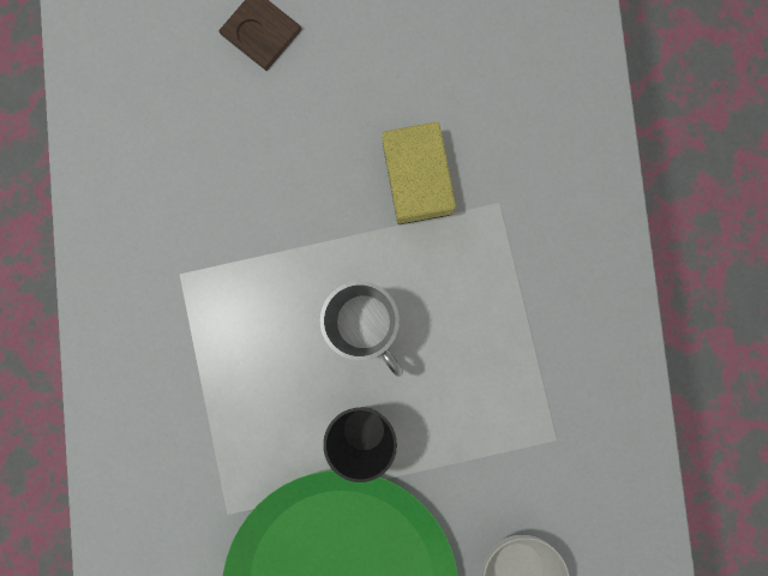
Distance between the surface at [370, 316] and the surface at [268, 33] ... 35.1 centimeters
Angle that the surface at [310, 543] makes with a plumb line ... 90°
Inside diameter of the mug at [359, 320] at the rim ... 7.0 centimeters
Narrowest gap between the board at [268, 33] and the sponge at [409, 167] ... 16.1 centimeters
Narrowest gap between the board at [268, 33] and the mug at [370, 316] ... 28.0 centimeters
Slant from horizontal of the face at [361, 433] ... 0°
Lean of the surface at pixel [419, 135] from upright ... 90°
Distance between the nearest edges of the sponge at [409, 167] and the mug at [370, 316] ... 8.1 centimeters
